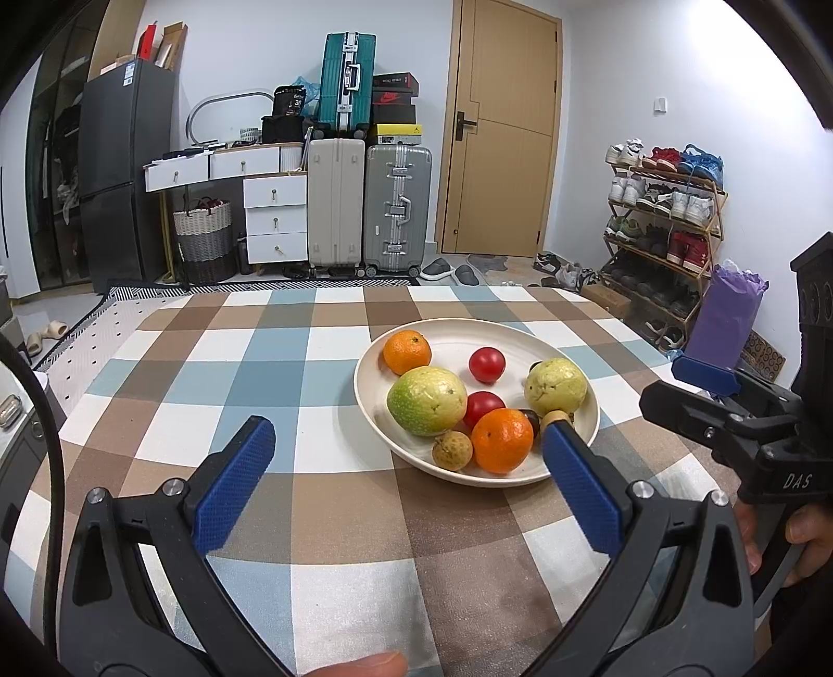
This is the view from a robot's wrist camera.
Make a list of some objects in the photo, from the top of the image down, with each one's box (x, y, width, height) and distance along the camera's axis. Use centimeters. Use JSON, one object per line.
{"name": "teal suitcase", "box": [318, 32, 58, 106], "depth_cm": 146.7}
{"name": "gray suitcase", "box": [307, 139, 58, 138], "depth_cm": 158.2}
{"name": "gray suitcase", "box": [363, 144, 69, 133], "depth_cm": 166.2}
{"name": "woven laundry basket", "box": [174, 199, 63, 85], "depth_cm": 156.3}
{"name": "white oval plate", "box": [354, 318, 246, 170], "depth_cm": 32.2}
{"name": "orange fruit", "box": [383, 330, 49, 45], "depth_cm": 26.0}
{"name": "red tomato", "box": [469, 347, 37, 38], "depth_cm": 26.3}
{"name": "red tomato", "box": [463, 391, 43, 38], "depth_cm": 21.3}
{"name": "orange fruit", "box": [471, 408, 63, 66], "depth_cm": 17.4}

